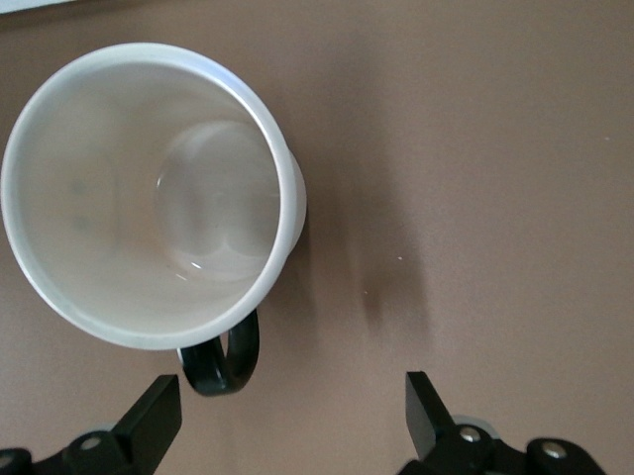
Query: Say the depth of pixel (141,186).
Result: 203 millimetres
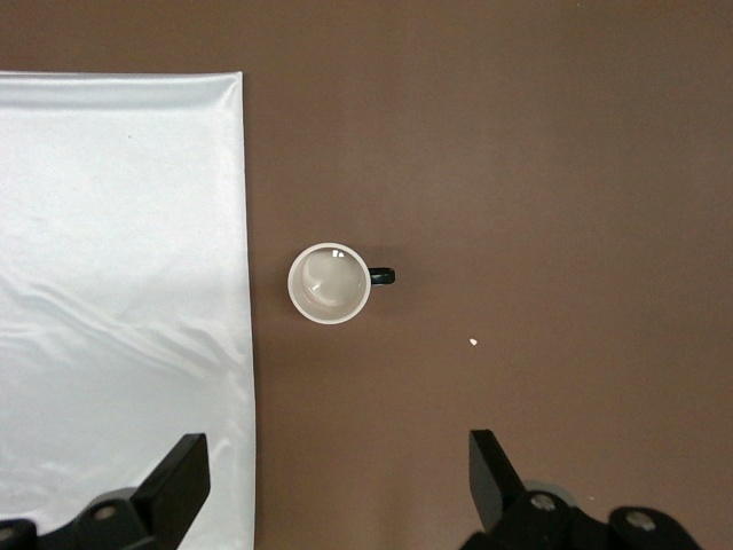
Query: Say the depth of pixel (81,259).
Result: 587 millimetres
